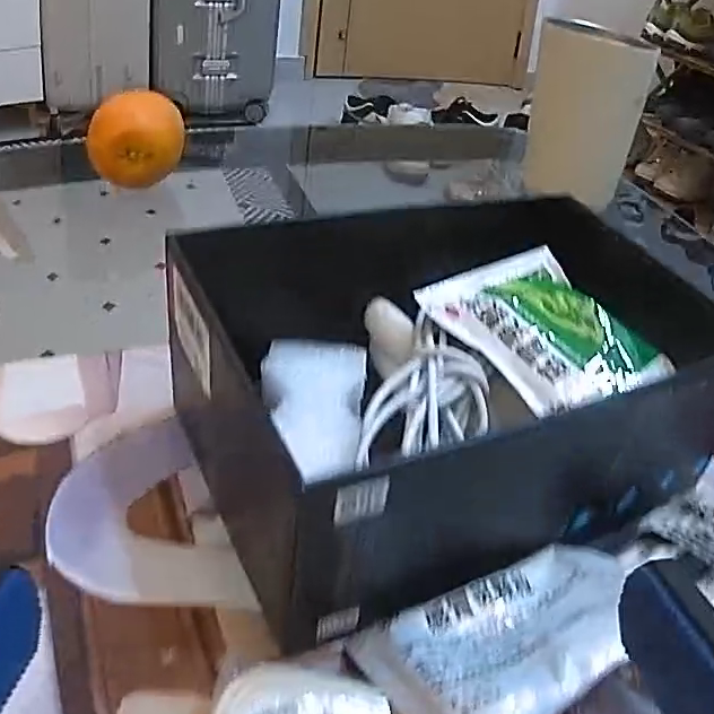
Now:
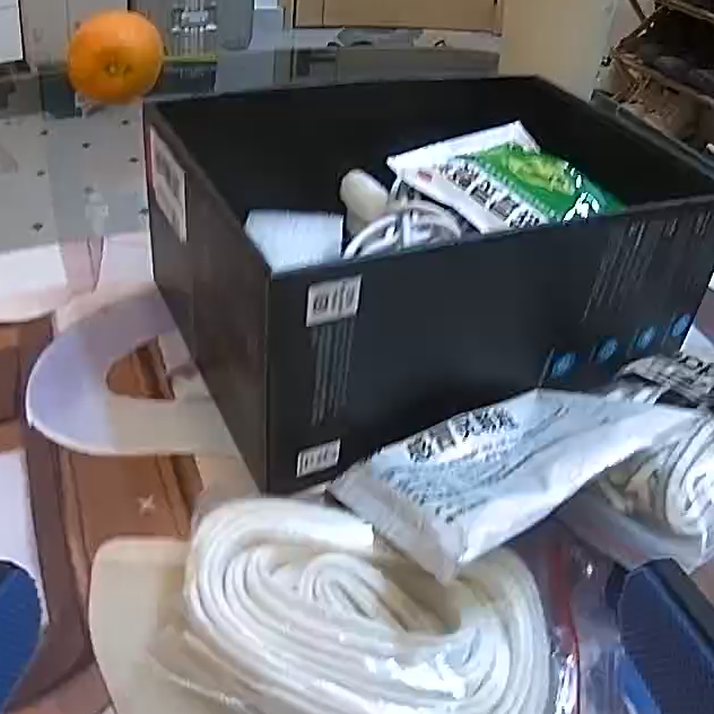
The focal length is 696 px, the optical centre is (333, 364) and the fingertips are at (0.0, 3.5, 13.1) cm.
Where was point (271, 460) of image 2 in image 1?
[292, 625]
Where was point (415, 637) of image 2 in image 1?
out of view
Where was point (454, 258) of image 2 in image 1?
[479, 452]
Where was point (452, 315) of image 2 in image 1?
[475, 495]
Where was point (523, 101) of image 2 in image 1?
[553, 222]
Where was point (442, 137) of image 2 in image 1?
[469, 265]
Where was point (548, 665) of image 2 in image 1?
out of view
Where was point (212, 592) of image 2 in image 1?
out of view
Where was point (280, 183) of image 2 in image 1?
[303, 310]
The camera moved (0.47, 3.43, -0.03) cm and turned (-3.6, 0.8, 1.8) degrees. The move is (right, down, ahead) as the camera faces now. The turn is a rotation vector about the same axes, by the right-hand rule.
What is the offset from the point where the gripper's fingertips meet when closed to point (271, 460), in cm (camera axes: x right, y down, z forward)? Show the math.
Same point in image 1: (292, 625)
Lens distortion: too large to triangulate
Estimated depth ≈ 17.8 cm
Right of the camera = (x - centre x) · depth / focal length = (271 - 333) · 17.8 / 696 = -1.6 cm
Down from the camera = (y - centre y) · depth / focal length = (460 - 364) · 17.8 / 696 = 2.5 cm
From the fingertips = (right, down, depth) - fingertips = (-1.6, 2.5, 17.8) - (0.0, 3.5, 13.1) = (-1.6, -1.0, 4.7) cm
Would the fingertips close on that exact spot? no
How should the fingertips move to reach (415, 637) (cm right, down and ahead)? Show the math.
Same point in image 1: out of view, so can't triangulate
Estimated depth ≈ 14.1 cm
Right of the camera ≈ 1.8 cm
Down from the camera ≈ 5.9 cm
From the fingertips = (right, down, depth) - fingertips = (1.8, 5.9, 14.1) - (0.0, 3.5, 13.1) = (1.8, 2.4, 1.0) cm
Would the fingertips close on that exact spot? no
